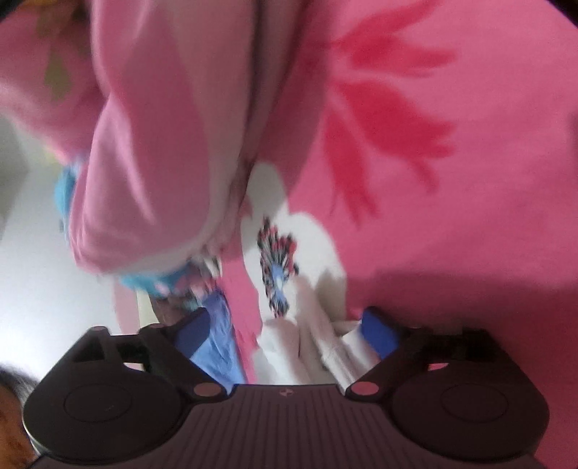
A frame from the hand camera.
Q1. I'm checking: the white garment at <318, 343> further than 0.07 m from the camera? Yes or no?
A1. yes

Q2. Tell me the distance between the camera and point <242, 44>. Measure in m. Tell me briefly.
A2. The depth at point <242, 44> is 0.145 m.

Q3. Can you tell how far point <135, 121> is from the camera? Measure in m. Tell me briefly.
A3. The distance between the lens and point <135, 121> is 0.119 m.

Q4. Report the depth value at point <316, 271>. Measure in m. Tell me briefly.
A4. Point <316, 271> has a depth from the camera of 0.175 m.

Q5. Give the depth of point <376, 371> relative to the camera. Measure in m. Tell me briefly.
A5. The z-distance from the camera to point <376, 371> is 0.065 m.

Q6. I'd like the distance from the camera to point <454, 145>. Measure in m. Tell me briefly.
A6. Judging by eye, point <454, 145> is 0.073 m from the camera.

Q7. depth from camera for point <172, 37>
Measure in m. Tell me briefly.
A7. The depth of point <172, 37> is 0.098 m.

